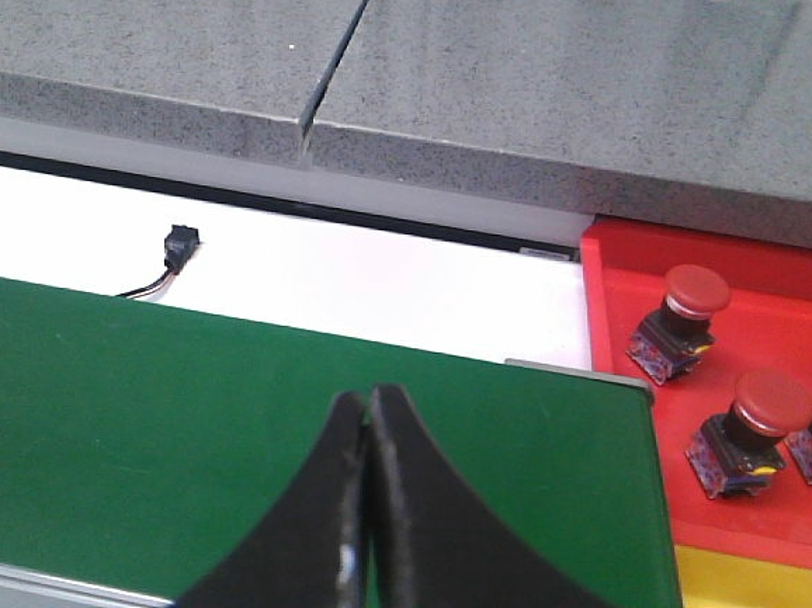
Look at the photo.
Would you say the red cap near (x=774, y=405) is less than 610 millimetres from the gripper's fingertips?
1: No 2: Yes
=> 2
How far do I shift left or right to line up with the green conveyor belt?
1: right: 123 millimetres 2: left: 123 millimetres
=> 2
what's the forward distance to the green conveyor belt from the fingertips along the tool axis
1: 51 millimetres 2: 93 millimetres 3: 172 millimetres
=> 3
